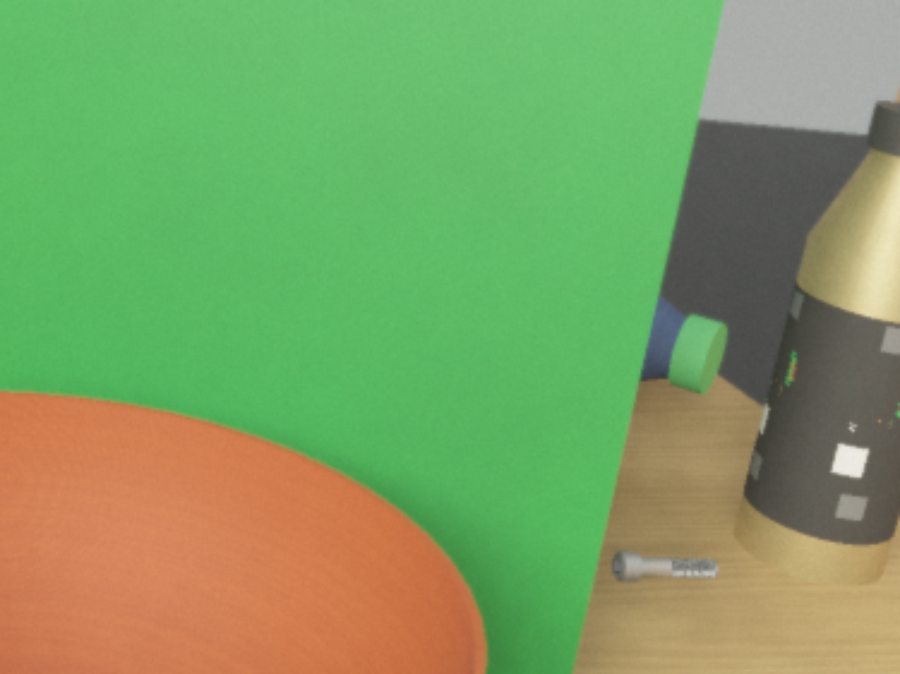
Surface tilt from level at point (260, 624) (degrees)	61 deg
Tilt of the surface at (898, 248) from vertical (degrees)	22 deg
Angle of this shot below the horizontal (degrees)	19 deg
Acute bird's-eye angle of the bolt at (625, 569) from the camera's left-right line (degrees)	17 deg
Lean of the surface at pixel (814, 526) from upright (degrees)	0 deg
